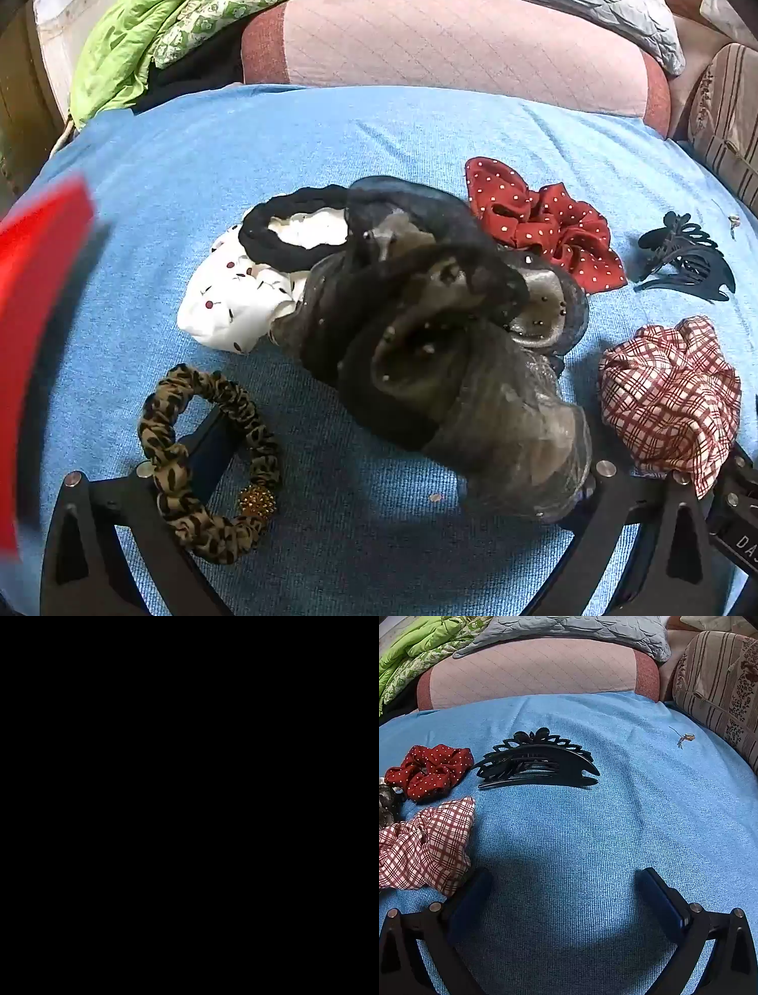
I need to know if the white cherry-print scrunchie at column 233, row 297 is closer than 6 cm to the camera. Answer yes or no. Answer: No.
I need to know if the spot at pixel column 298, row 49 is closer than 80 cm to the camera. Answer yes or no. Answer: Yes.
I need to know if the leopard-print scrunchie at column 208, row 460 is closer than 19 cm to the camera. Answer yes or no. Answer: Yes.
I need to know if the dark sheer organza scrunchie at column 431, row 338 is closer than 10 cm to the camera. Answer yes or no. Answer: Yes.
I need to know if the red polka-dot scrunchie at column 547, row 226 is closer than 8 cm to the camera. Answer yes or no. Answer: No.
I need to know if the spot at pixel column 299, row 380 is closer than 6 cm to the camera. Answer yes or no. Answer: No.
